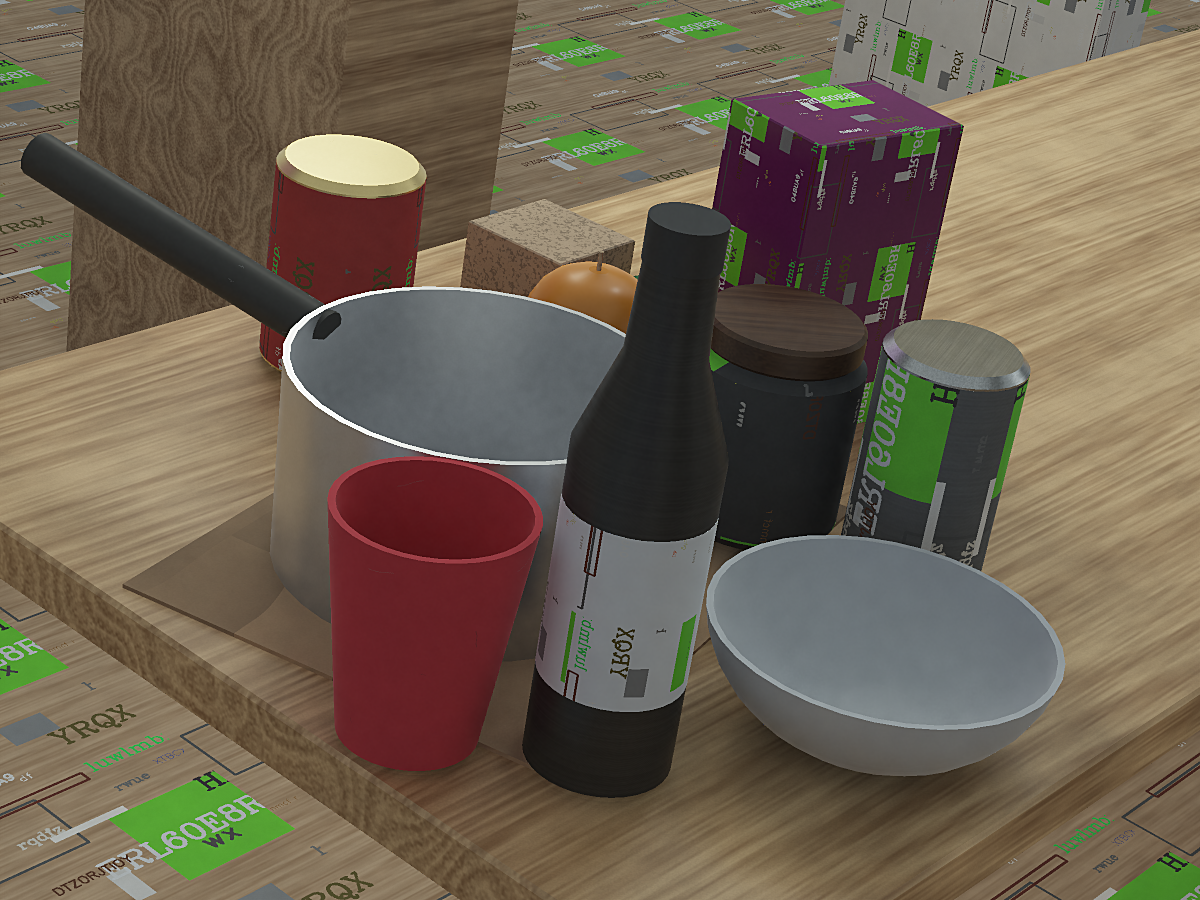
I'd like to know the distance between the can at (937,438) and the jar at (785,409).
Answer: 7.3 cm
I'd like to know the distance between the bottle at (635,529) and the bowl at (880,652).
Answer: 20.7 cm
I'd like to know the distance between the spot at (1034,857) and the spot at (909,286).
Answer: 99.0 cm
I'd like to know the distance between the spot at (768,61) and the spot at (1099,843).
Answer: 205.3 cm
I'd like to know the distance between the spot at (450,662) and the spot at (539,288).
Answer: 36.3 cm
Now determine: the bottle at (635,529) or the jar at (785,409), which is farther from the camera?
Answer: The jar
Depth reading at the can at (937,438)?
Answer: 109.2 cm
